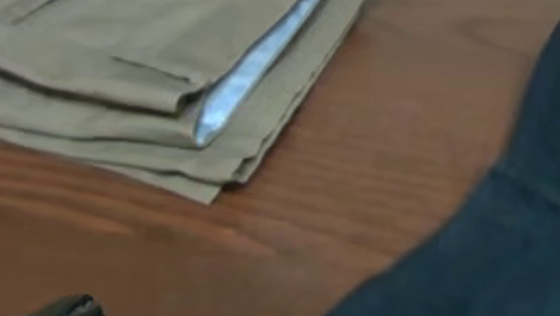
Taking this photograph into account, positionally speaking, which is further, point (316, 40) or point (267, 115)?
point (316, 40)

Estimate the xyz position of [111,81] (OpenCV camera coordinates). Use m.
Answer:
(-0.080, -0.039, 0.371)

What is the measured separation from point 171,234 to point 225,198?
3.2 cm

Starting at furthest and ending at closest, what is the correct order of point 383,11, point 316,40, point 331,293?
point 383,11
point 316,40
point 331,293

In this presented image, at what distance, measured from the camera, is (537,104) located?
1.388ft

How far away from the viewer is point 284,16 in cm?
42.3

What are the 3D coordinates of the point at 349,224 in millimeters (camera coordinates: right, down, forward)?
(34, 31, 344)

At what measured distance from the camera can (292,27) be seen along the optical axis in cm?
43.1

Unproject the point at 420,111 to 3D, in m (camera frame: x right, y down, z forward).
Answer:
(0.084, -0.028, 0.418)

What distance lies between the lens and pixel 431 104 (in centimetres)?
42.3

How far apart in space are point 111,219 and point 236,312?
0.08 meters

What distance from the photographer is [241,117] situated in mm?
382

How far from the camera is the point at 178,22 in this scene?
413 mm

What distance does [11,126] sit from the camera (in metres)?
0.38

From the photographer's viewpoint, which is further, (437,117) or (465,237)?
(437,117)

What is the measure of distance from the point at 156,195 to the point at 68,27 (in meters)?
0.11

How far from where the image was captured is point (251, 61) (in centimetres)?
40.3

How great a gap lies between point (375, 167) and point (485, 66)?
0.467 ft

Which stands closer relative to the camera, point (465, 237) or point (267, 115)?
point (465, 237)

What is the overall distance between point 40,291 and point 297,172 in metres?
0.13

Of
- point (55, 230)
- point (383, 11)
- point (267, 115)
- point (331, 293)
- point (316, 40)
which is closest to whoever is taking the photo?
point (331, 293)

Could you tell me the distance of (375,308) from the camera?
0.31 meters

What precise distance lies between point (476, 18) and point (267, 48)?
0.19 m
